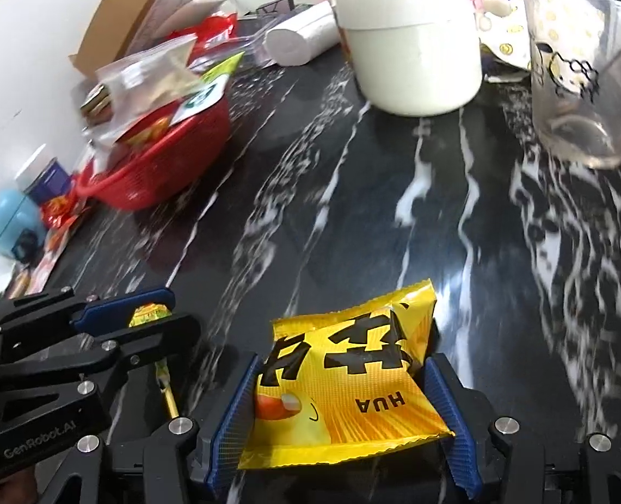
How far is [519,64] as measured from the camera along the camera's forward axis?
0.21 metres

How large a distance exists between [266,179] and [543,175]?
0.19 metres

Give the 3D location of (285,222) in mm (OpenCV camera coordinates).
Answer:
(-15, -18, 203)

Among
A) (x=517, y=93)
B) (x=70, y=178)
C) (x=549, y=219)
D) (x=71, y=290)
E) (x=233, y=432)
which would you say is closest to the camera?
(x=233, y=432)

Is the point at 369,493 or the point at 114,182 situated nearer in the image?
the point at 369,493

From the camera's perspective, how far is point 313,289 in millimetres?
165

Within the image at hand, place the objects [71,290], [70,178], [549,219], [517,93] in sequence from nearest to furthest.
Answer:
1. [549,219]
2. [71,290]
3. [517,93]
4. [70,178]

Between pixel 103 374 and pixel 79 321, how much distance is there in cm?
5.5

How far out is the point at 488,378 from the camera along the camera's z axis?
10.8 cm

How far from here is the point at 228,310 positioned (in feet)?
0.58

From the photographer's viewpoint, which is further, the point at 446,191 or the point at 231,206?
the point at 231,206

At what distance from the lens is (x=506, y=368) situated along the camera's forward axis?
0.352 ft

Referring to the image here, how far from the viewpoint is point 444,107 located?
0.21 meters

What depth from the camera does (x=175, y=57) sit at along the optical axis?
22.0 centimetres

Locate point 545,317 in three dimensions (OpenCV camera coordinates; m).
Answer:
(0.097, 0.026, 0.112)

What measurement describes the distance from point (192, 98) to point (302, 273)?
0.17 m

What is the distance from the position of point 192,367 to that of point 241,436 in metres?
0.09

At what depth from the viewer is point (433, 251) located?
0.15 meters

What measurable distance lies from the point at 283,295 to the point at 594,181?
19.1cm

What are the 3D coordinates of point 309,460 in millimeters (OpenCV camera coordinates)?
(-1, 61, 85)

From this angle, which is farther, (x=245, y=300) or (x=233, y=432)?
(x=245, y=300)

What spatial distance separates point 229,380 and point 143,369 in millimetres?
111

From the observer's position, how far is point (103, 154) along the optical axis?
9.95 inches
